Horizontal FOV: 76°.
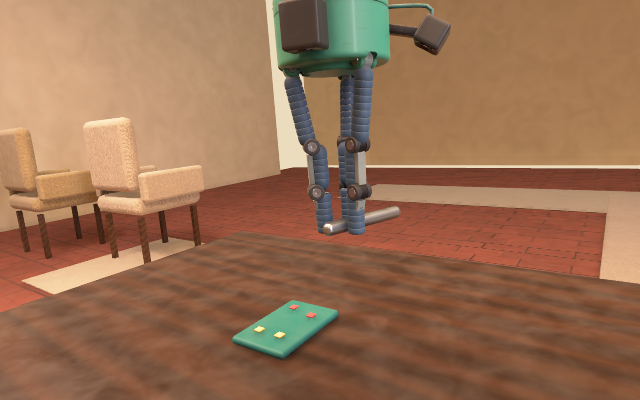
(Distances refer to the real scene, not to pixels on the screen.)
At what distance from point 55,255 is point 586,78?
25.937 feet

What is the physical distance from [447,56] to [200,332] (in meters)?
8.511

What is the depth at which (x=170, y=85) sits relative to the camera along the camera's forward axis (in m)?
6.686

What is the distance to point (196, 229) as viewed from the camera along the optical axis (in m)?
3.516

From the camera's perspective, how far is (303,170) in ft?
30.799

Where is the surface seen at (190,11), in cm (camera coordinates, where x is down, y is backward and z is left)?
(-317.3, -692.5, 218.0)

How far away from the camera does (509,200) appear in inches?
182.64

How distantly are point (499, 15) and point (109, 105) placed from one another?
6715 mm

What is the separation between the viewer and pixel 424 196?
522.3 centimetres

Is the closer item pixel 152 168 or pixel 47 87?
pixel 152 168

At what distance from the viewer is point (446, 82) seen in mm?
8150

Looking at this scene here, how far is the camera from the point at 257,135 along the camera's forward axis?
27.423 ft

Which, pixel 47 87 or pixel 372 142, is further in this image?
pixel 372 142

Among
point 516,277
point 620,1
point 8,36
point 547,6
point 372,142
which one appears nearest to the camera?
point 516,277

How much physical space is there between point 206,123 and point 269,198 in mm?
2289

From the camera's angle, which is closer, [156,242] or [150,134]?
[156,242]

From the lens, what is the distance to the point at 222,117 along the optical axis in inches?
299.08

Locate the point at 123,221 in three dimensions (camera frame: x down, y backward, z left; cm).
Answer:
(26.4, -504.9, 241.2)

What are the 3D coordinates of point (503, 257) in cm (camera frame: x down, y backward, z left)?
(40.2, -287.8, -128.4)

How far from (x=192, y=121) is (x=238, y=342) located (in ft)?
23.204

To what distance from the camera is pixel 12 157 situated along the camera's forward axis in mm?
3503

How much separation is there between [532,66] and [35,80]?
25.076 ft

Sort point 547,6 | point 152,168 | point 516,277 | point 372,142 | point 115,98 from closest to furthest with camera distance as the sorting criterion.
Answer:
point 516,277
point 152,168
point 115,98
point 547,6
point 372,142
